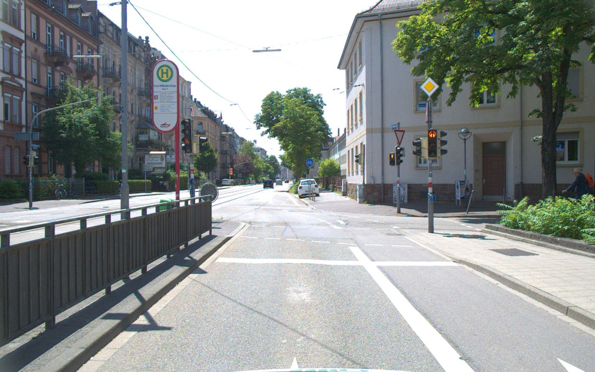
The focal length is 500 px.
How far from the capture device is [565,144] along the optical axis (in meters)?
24.7

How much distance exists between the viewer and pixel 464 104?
26.9 m

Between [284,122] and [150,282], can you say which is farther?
[284,122]

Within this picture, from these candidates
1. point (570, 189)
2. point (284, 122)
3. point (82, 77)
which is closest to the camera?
point (570, 189)

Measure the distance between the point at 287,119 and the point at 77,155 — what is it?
94.4 feet

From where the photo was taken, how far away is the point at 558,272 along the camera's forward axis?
7.96 meters

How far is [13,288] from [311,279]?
4654 mm

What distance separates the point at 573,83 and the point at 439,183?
8.02 metres

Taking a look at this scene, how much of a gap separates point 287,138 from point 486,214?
37.9 metres

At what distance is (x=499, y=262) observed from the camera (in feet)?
30.2

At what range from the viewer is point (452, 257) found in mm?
10510

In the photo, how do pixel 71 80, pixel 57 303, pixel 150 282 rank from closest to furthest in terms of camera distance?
pixel 57 303, pixel 150 282, pixel 71 80

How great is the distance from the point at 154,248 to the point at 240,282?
4.99ft

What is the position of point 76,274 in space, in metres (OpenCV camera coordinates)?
(-2.36, 0.92, 5.23)

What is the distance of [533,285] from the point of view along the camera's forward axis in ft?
23.6

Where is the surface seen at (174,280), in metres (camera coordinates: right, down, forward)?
(-1.85, 1.34, 7.22)

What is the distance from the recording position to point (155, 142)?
223 ft

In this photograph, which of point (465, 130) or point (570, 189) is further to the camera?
point (465, 130)

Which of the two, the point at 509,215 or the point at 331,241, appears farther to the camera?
the point at 509,215

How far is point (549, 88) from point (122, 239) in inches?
949

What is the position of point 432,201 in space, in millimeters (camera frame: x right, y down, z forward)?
(7190, 949, 27604)

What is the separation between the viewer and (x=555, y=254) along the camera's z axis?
33.0 ft

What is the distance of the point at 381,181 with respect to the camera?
28628mm
